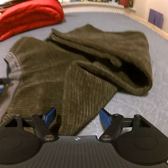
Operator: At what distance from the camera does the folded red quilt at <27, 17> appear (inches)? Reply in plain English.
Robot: The distance between the camera and the folded red quilt at <27, 17> comes out to 18.8 inches.
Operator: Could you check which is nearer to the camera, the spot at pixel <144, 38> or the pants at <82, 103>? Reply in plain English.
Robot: Between the pants at <82, 103> and the spot at pixel <144, 38>, the nearer to the camera turns out to be the pants at <82, 103>.
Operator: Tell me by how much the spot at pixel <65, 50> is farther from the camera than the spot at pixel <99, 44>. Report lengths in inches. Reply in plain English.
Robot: The spot at pixel <65, 50> sits deeper in the scene than the spot at pixel <99, 44>, by 2.0 inches.
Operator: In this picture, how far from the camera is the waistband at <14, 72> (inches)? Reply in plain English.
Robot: The waistband at <14, 72> is at a depth of 9.2 inches.
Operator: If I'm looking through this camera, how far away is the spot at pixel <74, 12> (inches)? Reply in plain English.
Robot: As far as I can tell, the spot at pixel <74, 12> is 37.0 inches from the camera.
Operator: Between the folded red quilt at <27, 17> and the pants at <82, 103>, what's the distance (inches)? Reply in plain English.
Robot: The real-world distance between the folded red quilt at <27, 17> and the pants at <82, 103> is approximately 28.6 inches.
